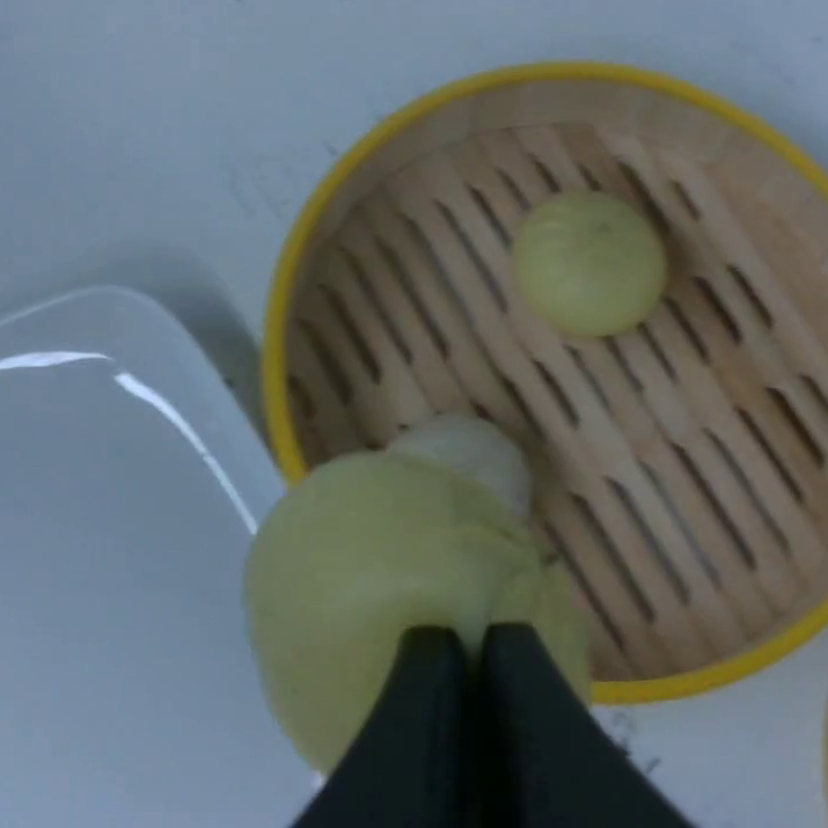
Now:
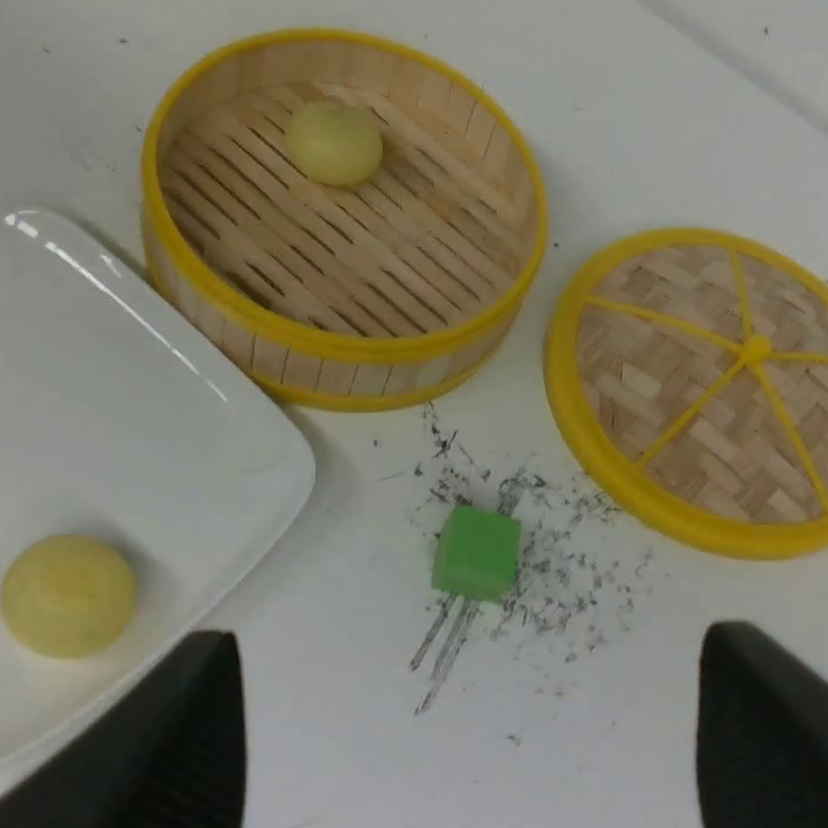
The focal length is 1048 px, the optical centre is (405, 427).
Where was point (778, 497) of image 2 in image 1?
out of view
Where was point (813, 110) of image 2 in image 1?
out of view
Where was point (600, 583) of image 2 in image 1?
out of view
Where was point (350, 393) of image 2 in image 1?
hidden
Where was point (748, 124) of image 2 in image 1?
out of view
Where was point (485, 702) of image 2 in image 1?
out of view
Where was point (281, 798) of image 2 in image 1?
out of view
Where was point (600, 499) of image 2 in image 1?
out of view
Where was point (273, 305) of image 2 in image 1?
hidden
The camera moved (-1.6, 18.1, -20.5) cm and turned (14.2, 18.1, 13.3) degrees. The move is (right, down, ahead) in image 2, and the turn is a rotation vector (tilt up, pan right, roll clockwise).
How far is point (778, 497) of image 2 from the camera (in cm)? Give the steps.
Match in image 1: out of view, so can't triangulate
Depth by eye ≈ 52.1 cm
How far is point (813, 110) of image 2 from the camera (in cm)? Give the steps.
Match in image 1: out of view, so can't triangulate
Depth by eye ≈ 70.4 cm
